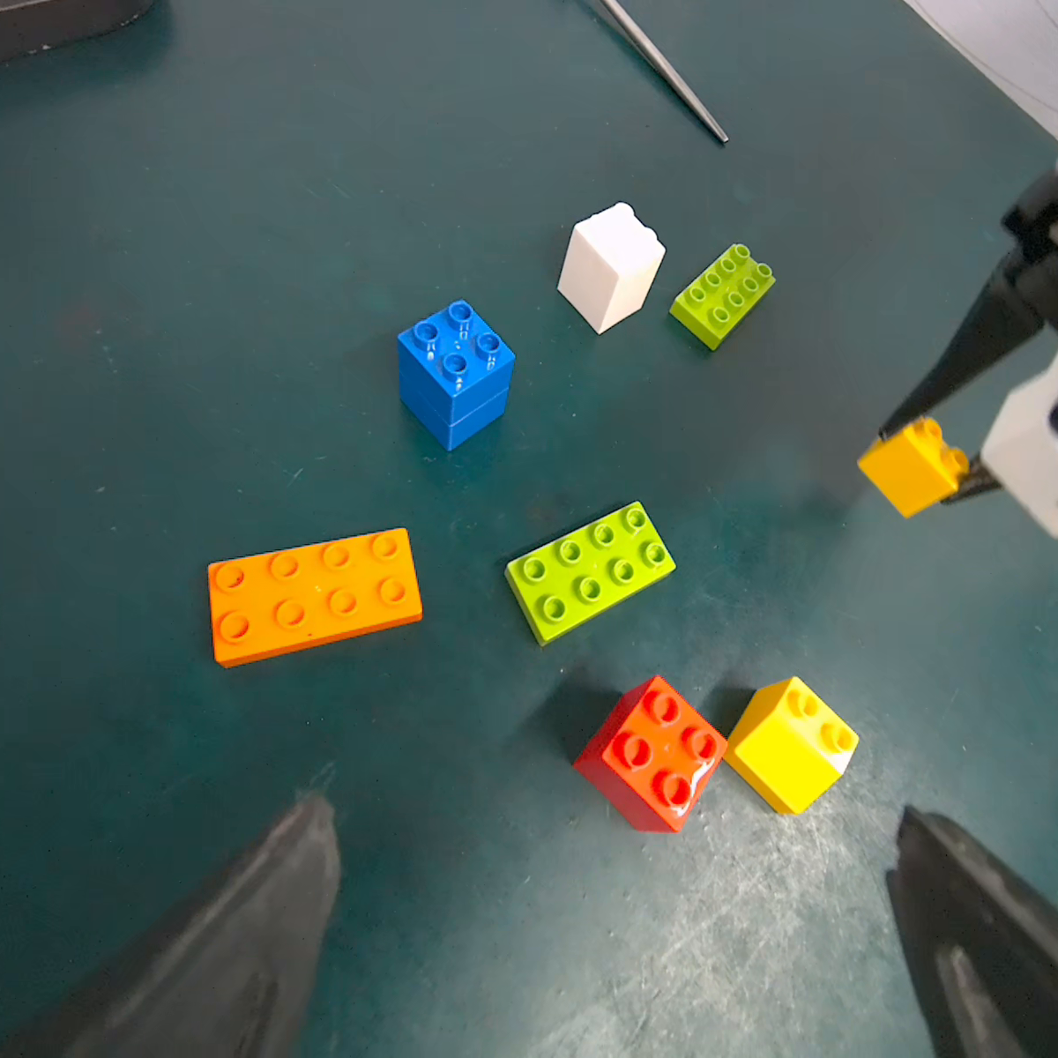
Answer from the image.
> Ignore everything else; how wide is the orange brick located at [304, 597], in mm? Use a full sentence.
Width-wise, the orange brick located at [304, 597] comes in at 33 millimetres.
